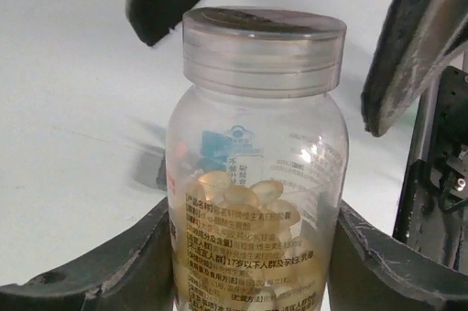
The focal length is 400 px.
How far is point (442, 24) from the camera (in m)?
0.086
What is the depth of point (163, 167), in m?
0.385
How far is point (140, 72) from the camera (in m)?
0.429
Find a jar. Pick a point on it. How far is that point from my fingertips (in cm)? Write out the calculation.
Where the fingertips would meet: pixel (256, 204), depth ≈ 14.9 cm
Jar: pixel (256, 133), depth ≈ 9.0 cm
Forward = object depth − fingertip depth = 9.0 − 14.9 = -5.9 cm
Right of the fingertips ≈ 0.1 cm
Down from the fingertips ≈ -2.4 cm
Straight-line distance = √(forward² + right² + down²) = √((-5.9)² + 0.1² + (-2.4)²) = 6.4 cm
